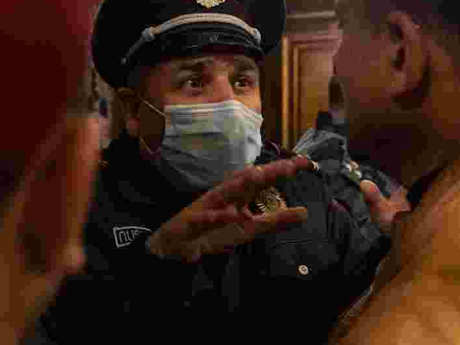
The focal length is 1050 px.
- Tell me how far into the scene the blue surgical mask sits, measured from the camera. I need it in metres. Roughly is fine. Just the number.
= 1.3
